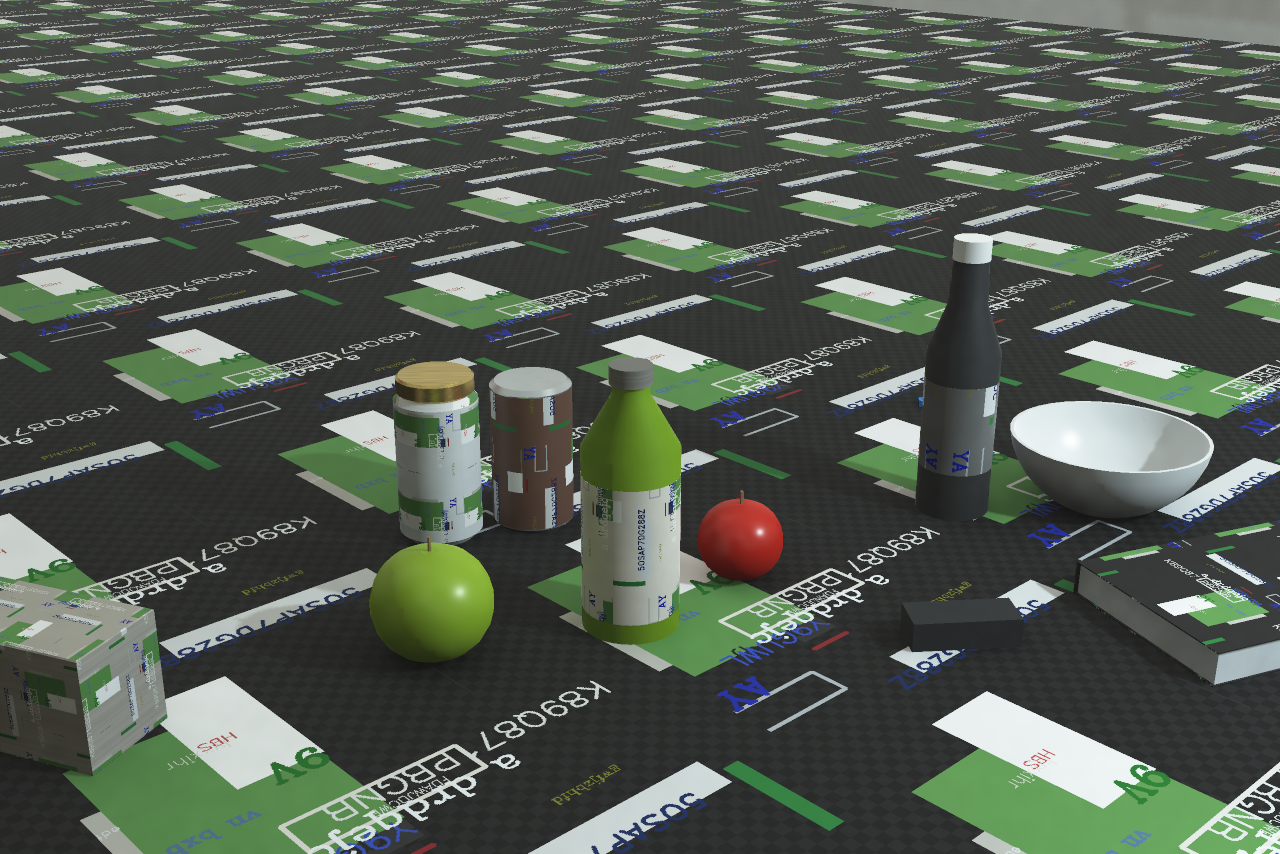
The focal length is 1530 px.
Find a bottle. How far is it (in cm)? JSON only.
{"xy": [630, 513], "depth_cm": 102.7}
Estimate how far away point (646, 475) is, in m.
1.019
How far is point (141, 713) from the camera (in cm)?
94.7
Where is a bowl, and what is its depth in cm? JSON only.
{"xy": [1109, 449], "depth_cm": 134.3}
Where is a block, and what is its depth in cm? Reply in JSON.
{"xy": [961, 624], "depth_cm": 105.1}
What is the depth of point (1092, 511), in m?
1.245
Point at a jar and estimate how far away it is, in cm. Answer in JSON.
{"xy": [438, 452], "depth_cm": 117.4}
